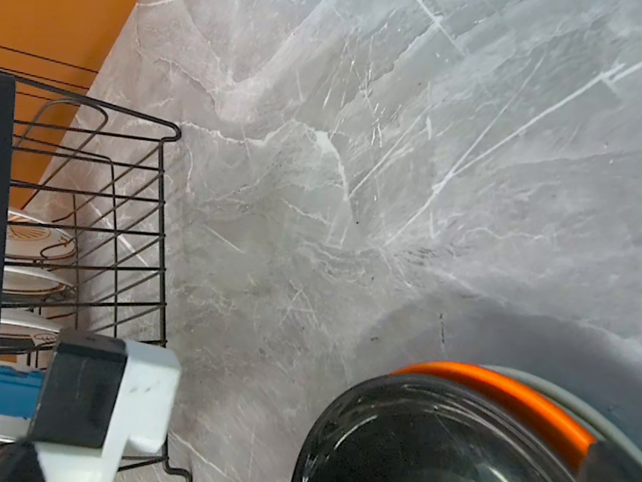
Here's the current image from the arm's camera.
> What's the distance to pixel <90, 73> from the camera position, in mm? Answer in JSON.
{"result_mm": 707}
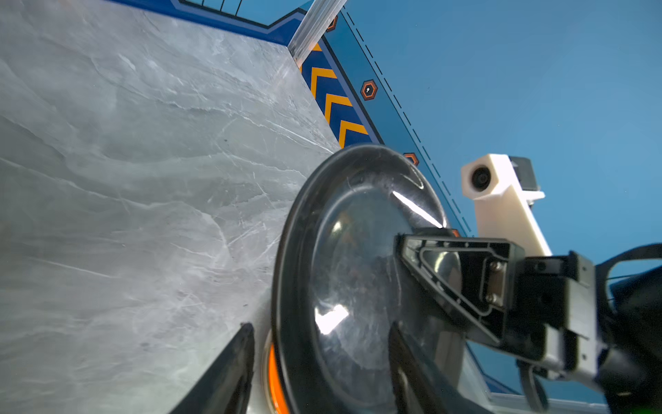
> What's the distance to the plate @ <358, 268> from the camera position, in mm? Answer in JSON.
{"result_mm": 127}
